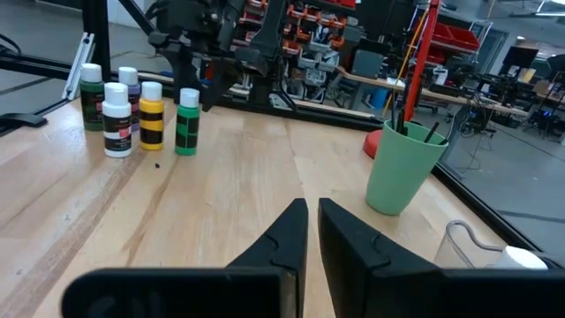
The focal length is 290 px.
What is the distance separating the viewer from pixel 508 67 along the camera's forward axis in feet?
12.47

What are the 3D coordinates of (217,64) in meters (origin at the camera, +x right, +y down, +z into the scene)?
(-0.093, -0.136, 0.400)

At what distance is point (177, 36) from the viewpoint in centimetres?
41.2

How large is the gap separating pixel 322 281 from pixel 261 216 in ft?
0.36

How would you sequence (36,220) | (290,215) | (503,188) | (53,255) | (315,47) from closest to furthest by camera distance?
(290,215) → (53,255) → (36,220) → (315,47) → (503,188)

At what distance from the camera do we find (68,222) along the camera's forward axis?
0.936 ft

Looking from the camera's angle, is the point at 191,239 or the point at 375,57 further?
the point at 375,57

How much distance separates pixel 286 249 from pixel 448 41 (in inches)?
179.83

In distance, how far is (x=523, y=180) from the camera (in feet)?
10.01

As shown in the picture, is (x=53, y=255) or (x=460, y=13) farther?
(x=460, y=13)

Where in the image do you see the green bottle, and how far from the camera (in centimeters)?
[186, 123], 42.6 centimeters

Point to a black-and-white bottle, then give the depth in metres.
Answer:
(116, 119), 0.372 metres

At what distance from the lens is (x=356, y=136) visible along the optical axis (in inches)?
27.53

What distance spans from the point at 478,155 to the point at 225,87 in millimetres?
3985

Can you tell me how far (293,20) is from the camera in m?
2.02

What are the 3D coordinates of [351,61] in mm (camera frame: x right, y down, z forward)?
(513, -750, 2147)

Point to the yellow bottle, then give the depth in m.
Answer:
(152, 115), 0.413 m

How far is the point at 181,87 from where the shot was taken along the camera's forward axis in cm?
44.2

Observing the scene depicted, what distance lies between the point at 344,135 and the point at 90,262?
560 mm

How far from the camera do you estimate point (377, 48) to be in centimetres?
209.1
